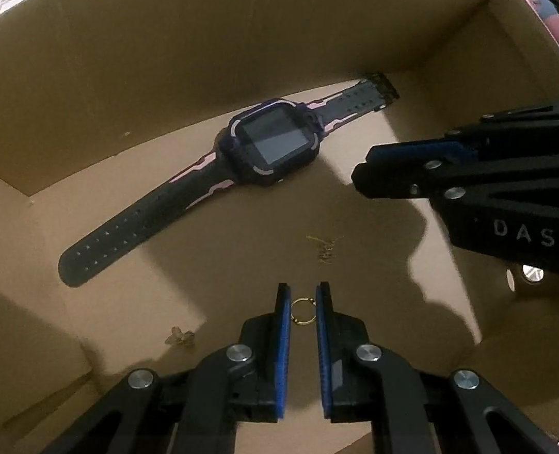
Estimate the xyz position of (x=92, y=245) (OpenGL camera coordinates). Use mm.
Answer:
(-99, -10, -146)

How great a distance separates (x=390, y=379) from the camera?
6.8cm

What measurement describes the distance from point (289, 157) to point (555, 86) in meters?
0.172

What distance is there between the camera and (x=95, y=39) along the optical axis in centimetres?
8.3

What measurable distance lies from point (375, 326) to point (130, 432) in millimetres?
153

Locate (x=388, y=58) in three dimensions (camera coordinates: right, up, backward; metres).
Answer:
(0.072, 0.113, -0.183)

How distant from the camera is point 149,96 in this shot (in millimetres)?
129

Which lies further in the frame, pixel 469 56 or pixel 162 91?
pixel 469 56

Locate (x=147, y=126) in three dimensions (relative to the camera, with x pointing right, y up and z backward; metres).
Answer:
(-0.070, 0.052, -0.150)

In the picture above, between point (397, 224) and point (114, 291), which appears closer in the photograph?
point (114, 291)

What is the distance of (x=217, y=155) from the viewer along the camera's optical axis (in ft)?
0.534

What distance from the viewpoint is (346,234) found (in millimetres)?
181

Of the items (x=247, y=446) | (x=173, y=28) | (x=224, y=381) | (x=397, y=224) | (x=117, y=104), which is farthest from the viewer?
(x=397, y=224)

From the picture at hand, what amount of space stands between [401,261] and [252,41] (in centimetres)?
15.1

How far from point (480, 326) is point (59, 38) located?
0.947 ft

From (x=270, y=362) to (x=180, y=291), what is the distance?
89 millimetres

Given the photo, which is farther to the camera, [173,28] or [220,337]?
[220,337]

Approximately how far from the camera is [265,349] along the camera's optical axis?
87 millimetres

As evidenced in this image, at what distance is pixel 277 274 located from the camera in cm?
16.9

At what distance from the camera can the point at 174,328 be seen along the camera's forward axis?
0.152 meters

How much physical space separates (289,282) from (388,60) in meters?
0.160

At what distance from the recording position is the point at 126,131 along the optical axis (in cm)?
14.4

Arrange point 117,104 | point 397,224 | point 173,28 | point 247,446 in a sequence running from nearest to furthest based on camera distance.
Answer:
1. point 173,28
2. point 117,104
3. point 247,446
4. point 397,224
